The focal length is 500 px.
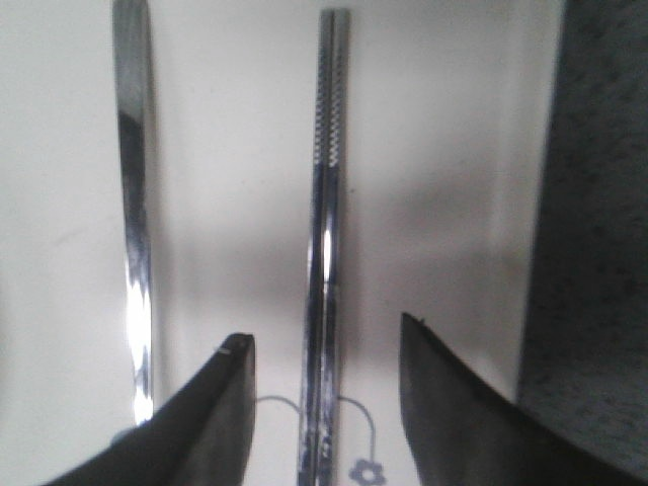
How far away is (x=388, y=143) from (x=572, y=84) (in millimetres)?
53

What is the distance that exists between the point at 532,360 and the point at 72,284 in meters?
0.146

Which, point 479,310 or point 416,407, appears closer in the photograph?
point 416,407

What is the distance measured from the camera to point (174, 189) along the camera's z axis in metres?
0.151

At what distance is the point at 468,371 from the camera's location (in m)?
0.091

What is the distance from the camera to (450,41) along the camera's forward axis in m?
0.137

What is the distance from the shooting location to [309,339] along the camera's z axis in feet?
0.512

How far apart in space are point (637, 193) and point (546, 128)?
0.033m

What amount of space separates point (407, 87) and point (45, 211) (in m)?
0.115

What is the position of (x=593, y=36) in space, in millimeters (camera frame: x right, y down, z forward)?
(74, -53, 136)

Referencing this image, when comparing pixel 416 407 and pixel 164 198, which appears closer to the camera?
pixel 416 407

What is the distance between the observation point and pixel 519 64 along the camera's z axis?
5.38 inches

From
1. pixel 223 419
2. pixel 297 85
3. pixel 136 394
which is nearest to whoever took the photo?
pixel 223 419

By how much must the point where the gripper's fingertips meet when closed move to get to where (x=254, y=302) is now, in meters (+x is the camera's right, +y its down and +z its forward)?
(-0.024, -0.010, 0.040)

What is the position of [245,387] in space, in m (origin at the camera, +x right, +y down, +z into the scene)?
(-0.015, 0.032, 0.101)

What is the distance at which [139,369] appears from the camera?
0.163 m

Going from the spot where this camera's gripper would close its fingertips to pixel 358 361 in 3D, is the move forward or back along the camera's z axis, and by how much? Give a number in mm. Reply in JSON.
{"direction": "forward", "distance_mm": 41}

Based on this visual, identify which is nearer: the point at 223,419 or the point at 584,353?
the point at 223,419

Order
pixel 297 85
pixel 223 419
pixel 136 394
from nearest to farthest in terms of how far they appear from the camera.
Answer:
pixel 223 419 < pixel 297 85 < pixel 136 394

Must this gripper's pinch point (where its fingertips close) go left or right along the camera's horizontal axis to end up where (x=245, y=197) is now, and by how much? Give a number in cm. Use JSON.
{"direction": "left", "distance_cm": 2.6}

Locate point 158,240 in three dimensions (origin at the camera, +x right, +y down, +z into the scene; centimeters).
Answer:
(-5.0, 0.3, 15.5)

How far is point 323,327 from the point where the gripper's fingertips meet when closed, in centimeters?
3.9

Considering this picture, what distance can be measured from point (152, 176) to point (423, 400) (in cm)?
10.2

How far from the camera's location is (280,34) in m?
0.140

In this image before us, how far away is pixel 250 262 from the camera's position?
15.4 centimetres

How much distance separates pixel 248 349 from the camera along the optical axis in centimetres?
10.3

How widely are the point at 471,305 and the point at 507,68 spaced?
69 millimetres
